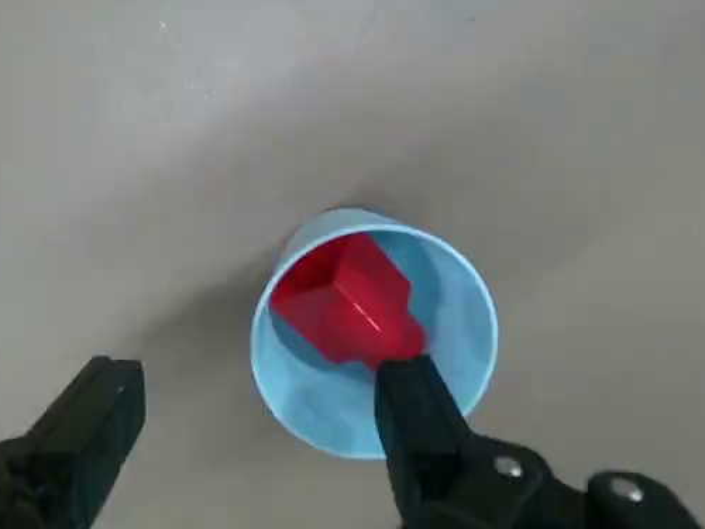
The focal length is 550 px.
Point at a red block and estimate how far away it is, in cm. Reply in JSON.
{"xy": [343, 295], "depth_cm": 17.3}
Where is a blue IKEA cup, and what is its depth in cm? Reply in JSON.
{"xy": [317, 398], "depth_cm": 19.0}
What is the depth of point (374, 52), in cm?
23.4
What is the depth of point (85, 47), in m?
0.229
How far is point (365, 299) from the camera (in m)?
0.176
